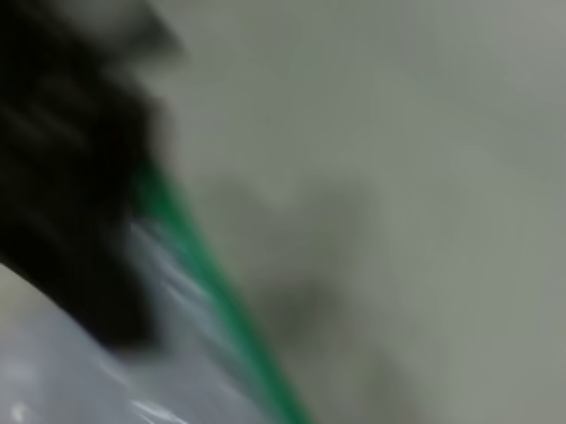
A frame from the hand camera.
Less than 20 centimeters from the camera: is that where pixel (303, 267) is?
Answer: nope
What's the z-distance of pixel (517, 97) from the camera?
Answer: Its depth is about 48.6 centimeters.
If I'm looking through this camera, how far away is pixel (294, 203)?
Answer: Roughly 47.7 centimeters from the viewpoint.
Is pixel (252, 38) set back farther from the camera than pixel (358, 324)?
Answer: yep
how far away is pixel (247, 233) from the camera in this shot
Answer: I'd say 47.4 centimeters.
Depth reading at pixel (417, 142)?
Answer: I'd say 48.2 centimeters.
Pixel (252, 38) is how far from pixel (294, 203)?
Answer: Just about 9.6 centimeters.
